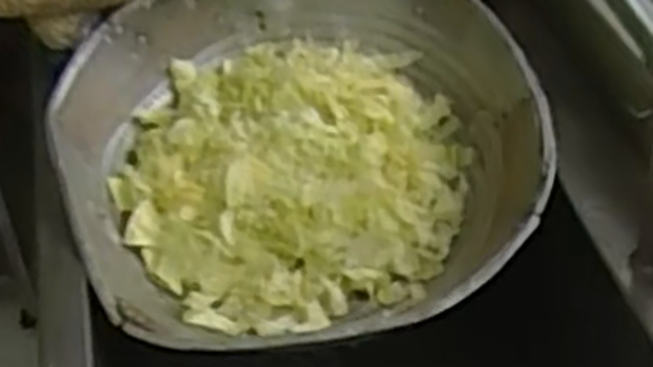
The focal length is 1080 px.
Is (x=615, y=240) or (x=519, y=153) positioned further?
(x=519, y=153)

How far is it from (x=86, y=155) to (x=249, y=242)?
200 mm

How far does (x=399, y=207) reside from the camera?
111.5 cm

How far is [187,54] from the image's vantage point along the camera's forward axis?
1.211 meters

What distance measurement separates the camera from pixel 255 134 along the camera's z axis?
1.144 m

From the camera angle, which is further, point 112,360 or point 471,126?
point 112,360

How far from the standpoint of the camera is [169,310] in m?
1.069

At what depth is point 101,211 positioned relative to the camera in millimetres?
1108

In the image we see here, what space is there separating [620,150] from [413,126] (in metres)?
0.237

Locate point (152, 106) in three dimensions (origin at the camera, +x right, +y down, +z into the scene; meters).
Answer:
(-0.190, -0.083, 1.192)

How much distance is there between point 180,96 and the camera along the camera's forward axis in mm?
1185

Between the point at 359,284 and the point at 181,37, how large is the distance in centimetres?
33.8

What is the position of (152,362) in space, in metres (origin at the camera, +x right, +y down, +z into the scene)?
(-0.219, 0.226, 1.359)

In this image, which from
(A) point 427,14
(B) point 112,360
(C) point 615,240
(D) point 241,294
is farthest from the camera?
(B) point 112,360

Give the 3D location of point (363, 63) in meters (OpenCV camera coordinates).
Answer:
(0.041, -0.133, 1.204)

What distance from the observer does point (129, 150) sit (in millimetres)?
1158

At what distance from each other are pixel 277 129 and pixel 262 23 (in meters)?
0.156

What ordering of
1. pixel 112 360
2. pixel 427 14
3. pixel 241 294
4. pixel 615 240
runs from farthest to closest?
1. pixel 112 360
2. pixel 427 14
3. pixel 241 294
4. pixel 615 240

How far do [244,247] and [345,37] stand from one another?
0.284m

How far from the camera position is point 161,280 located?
1095mm

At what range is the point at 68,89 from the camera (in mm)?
1146

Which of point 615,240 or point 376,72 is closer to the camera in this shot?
point 615,240

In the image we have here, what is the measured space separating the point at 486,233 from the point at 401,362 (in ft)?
0.873
